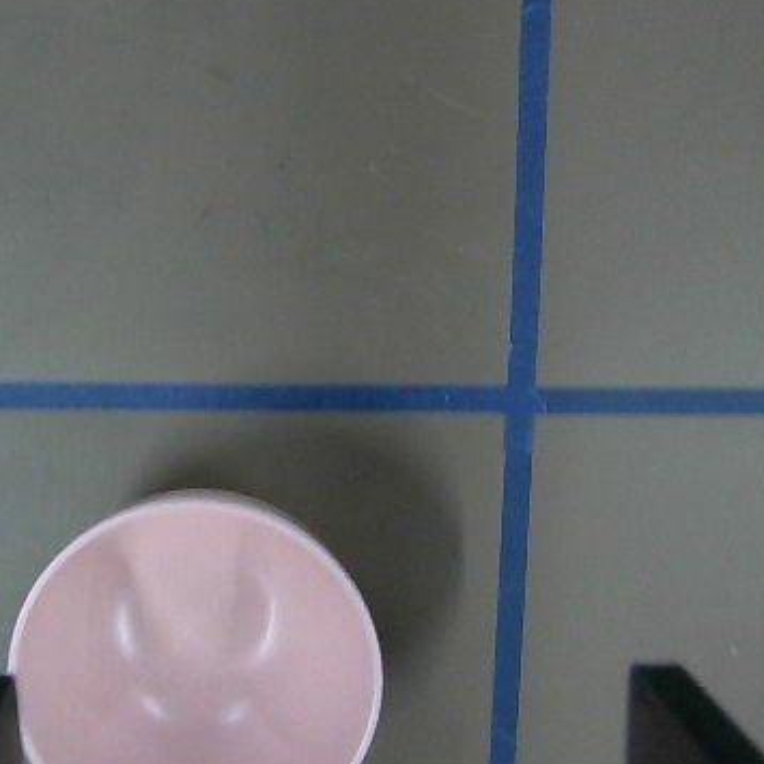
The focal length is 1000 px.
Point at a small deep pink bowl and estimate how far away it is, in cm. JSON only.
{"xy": [199, 663], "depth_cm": 36.8}
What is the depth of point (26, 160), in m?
0.35
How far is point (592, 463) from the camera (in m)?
0.36
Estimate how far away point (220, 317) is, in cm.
35.4
